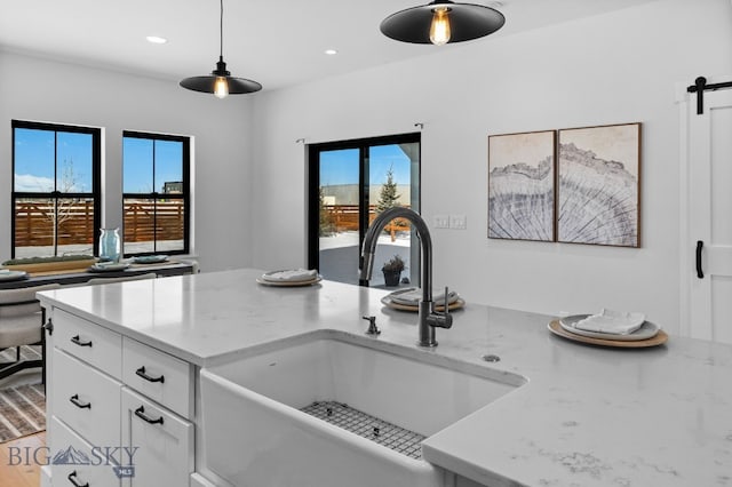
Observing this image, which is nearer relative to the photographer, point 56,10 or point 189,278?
point 189,278

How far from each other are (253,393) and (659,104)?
3.36 metres

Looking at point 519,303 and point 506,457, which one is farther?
point 519,303

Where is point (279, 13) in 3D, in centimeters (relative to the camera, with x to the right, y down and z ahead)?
(-59, -158, 363)

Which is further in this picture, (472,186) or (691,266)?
(472,186)

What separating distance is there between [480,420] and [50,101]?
515 cm

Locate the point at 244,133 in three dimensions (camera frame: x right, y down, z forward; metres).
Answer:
(-1.44, -1.31, 6.28)

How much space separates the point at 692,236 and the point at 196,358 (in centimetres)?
316

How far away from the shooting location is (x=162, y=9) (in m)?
3.56

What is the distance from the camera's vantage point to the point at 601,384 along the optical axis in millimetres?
1080

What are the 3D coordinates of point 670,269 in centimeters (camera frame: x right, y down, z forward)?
(195, 16, 340)

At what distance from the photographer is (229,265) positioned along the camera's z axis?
20.4 ft

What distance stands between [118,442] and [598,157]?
3315mm

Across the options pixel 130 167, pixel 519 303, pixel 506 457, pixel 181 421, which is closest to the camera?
pixel 506 457

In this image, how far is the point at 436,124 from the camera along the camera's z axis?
4.59 metres

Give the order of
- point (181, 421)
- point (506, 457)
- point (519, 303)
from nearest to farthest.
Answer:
point (506, 457) → point (181, 421) → point (519, 303)

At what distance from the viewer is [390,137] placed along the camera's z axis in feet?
16.7

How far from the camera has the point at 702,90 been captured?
10.6 feet

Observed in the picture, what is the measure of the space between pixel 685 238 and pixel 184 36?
3.82 metres

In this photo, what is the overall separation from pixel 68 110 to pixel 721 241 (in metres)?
5.28

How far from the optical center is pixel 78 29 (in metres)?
3.96

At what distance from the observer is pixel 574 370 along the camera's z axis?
1.17 meters

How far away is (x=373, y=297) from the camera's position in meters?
2.07
